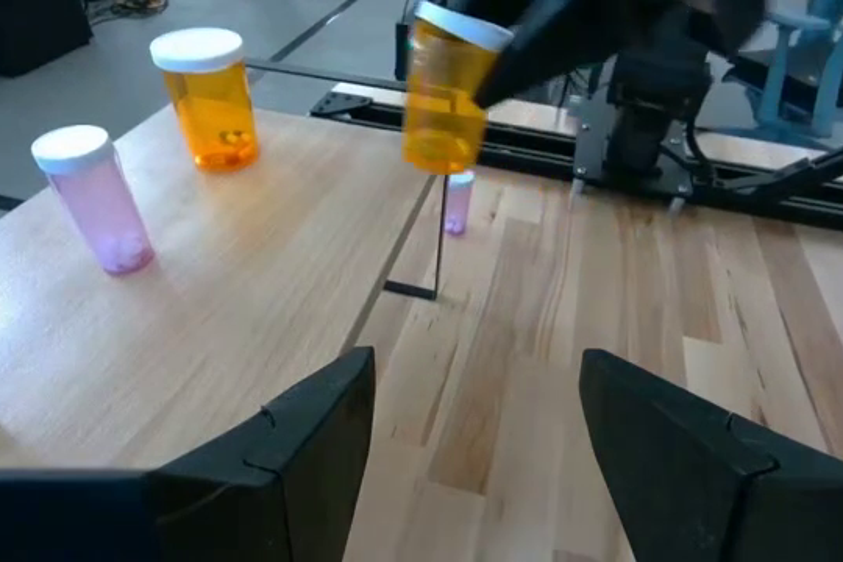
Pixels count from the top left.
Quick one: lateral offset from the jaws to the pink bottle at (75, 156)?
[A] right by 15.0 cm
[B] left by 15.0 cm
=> [B] left by 15.0 cm
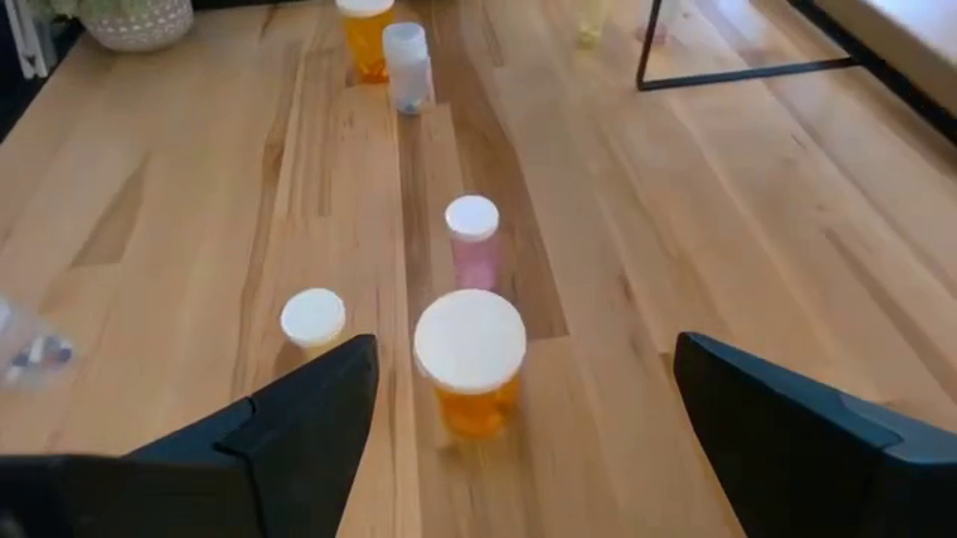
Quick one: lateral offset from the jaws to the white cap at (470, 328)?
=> Left by 1.7 cm.
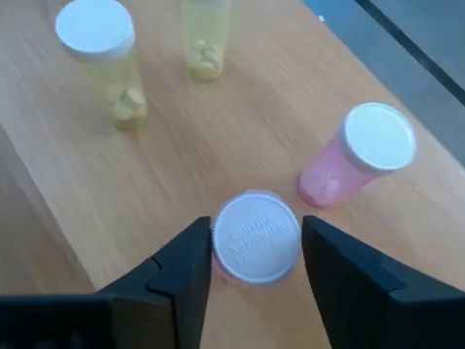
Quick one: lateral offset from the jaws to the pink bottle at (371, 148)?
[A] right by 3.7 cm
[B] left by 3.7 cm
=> [A] right by 3.7 cm
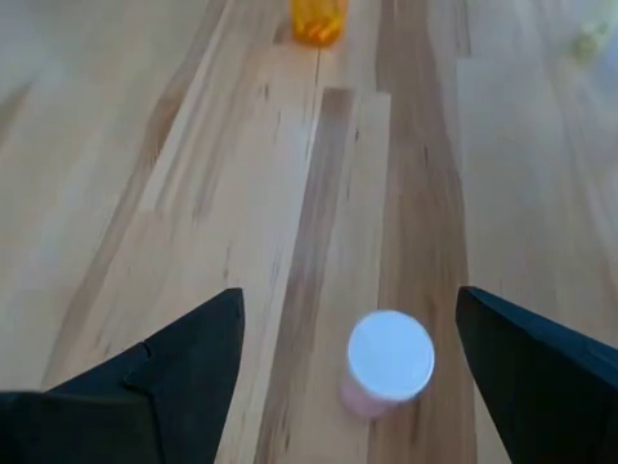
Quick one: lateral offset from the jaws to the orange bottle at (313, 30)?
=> Left by 1.2 cm.
